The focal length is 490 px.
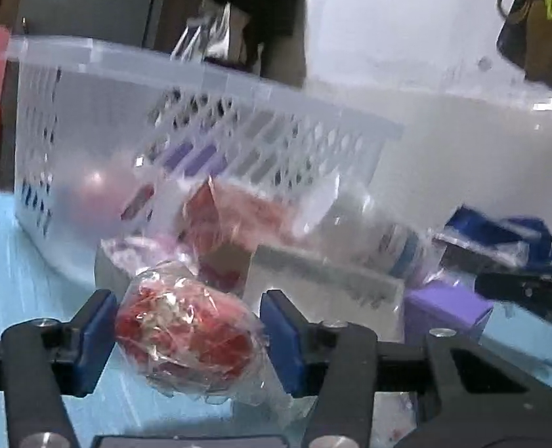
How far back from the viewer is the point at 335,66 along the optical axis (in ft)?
4.223

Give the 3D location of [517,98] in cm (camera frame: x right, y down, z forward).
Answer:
(47.4, -22.7, 83.8)

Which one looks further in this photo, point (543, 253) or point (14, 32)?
point (14, 32)

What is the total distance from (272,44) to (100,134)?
1.398 metres

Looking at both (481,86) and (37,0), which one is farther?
(37,0)

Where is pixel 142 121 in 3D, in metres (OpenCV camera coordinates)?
(-0.066, -0.052, 0.234)

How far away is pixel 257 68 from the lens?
4.923ft

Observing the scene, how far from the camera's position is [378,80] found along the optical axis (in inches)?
45.36

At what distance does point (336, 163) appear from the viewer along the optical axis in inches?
13.62

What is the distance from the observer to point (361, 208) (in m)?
0.233

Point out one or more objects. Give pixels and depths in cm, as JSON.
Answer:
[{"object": "white slotted basket", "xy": [83, 119], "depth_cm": 22.7}]

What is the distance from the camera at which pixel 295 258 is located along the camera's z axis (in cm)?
21.9

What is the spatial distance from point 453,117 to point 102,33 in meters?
2.155

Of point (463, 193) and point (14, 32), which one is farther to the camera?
point (14, 32)

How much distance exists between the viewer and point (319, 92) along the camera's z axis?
1.332 meters

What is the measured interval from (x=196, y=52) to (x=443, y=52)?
42.13 inches

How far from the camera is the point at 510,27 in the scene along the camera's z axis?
63.9 centimetres

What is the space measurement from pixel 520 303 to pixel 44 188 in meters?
0.289
